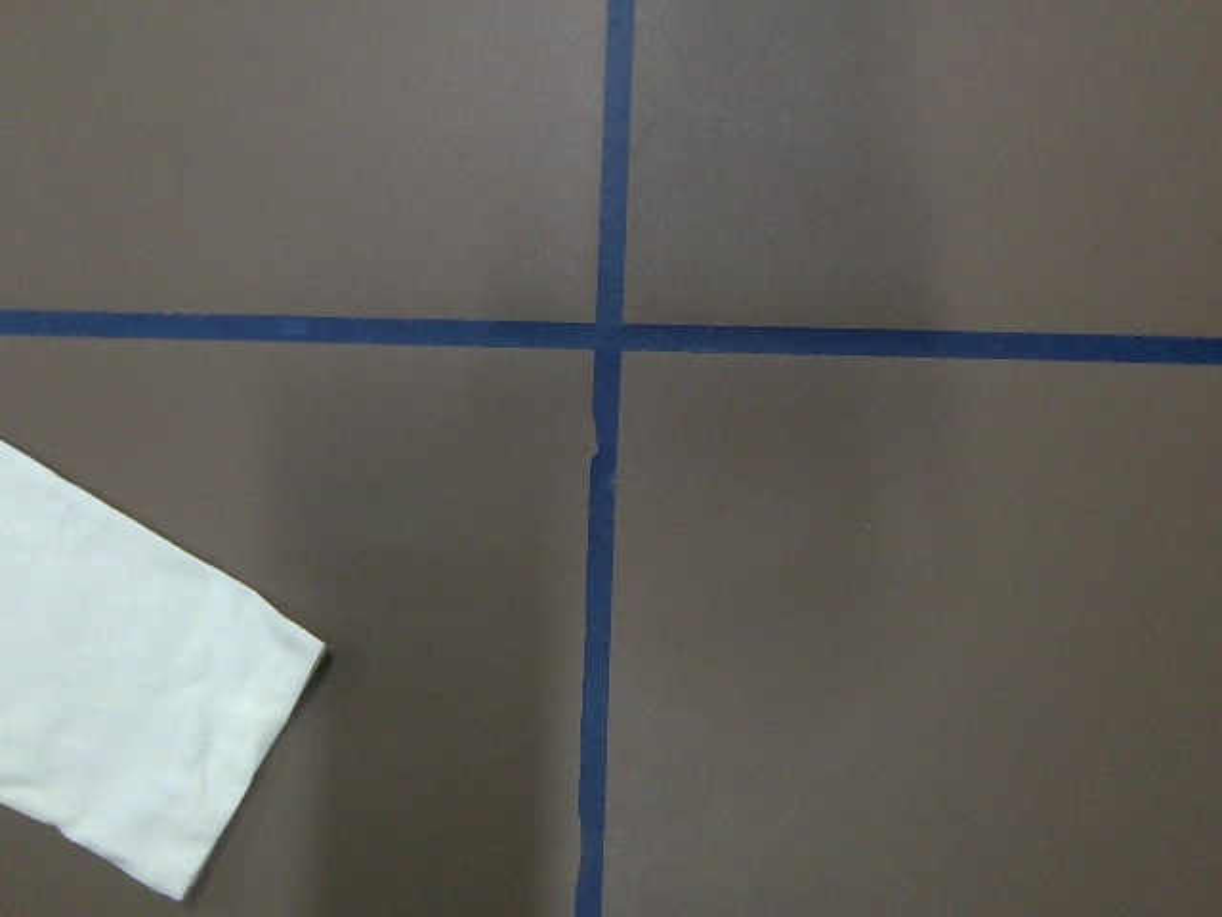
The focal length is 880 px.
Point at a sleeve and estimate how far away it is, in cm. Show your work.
Position in the image: (155, 679)
Edges: (14, 806), (166, 541)
Size in the image = √((166 - 14)² + (806 - 541)²) = 305 px
Actual size ≈ 12.0 cm
Distance = focal length × actual size / size in the image = 880 × 12.0 / 305 = 34.6 cm
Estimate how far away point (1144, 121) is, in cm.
32.2
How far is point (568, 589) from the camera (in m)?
0.331
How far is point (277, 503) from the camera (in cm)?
33.8
